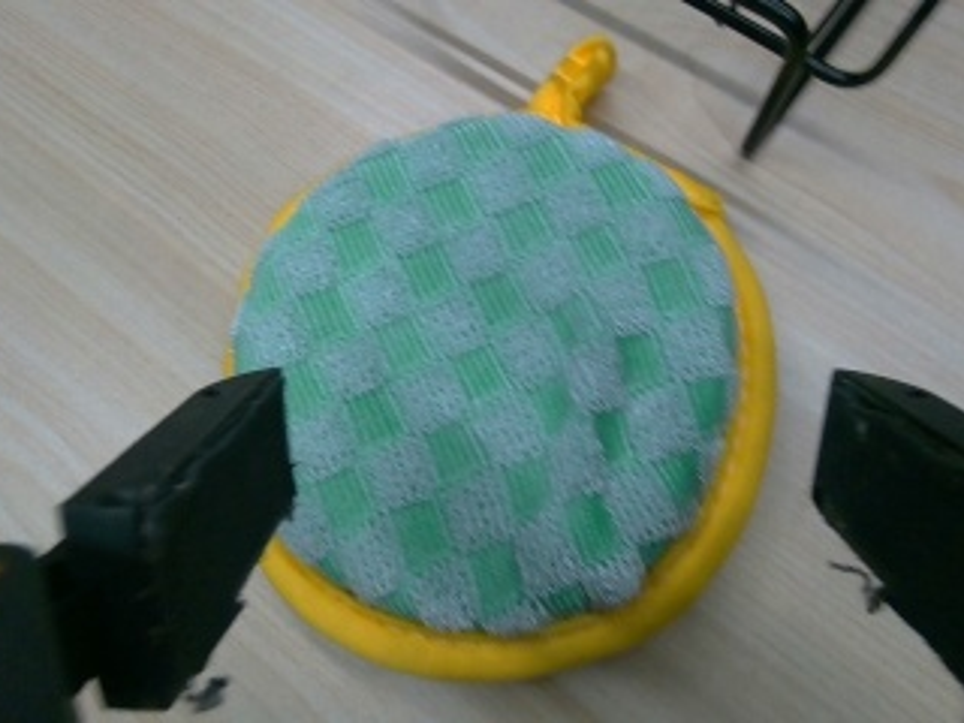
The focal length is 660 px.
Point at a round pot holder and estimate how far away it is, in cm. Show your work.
Location: (504, 308)
Endpoints: (373, 148), (624, 649)
Size in pixels = sqrt((624 - 373)^2 + (649 - 148)^2) = 560 px
True size: about 11.2 cm
Distance from the camera = focal length * true size / size in pixels = 660 * 11.2 / 560 = 13.2 cm
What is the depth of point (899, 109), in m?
0.168
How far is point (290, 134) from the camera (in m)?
0.179
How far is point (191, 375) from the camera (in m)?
0.162
